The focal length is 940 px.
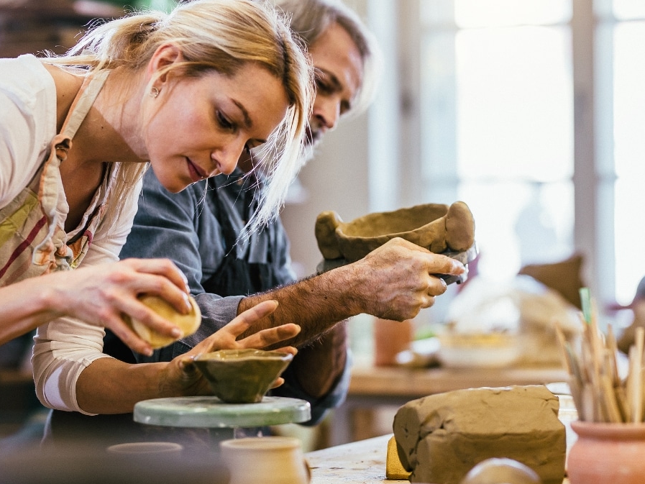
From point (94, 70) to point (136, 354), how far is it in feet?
2.26

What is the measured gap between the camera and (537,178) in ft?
16.1

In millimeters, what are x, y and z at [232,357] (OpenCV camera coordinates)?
(-129, 165, 1351)

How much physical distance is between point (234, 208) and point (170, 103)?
0.76m

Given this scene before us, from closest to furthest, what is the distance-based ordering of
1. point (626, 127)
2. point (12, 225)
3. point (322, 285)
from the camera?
point (12, 225) → point (322, 285) → point (626, 127)

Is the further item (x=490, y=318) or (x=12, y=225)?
(x=490, y=318)

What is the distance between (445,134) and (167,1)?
1.76 meters

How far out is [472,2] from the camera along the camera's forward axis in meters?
5.02

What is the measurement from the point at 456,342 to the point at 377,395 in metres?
0.38

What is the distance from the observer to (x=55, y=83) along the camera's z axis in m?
1.52

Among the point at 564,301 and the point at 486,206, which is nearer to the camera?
the point at 564,301

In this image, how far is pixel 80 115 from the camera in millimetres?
1546

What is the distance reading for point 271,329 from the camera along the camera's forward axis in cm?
160

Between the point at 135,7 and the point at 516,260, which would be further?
the point at 516,260

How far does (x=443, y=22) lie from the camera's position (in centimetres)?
507

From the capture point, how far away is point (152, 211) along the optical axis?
206 cm

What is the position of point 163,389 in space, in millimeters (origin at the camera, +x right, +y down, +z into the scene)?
(-279, 259, 1652)

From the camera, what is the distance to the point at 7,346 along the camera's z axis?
379 centimetres

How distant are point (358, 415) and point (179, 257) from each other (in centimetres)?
190

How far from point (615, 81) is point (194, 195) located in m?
3.26

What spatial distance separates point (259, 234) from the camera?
2379 mm

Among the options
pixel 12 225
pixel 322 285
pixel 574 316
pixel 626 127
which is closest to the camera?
pixel 12 225

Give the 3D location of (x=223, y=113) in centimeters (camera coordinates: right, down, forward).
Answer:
(-17, -22, 160)
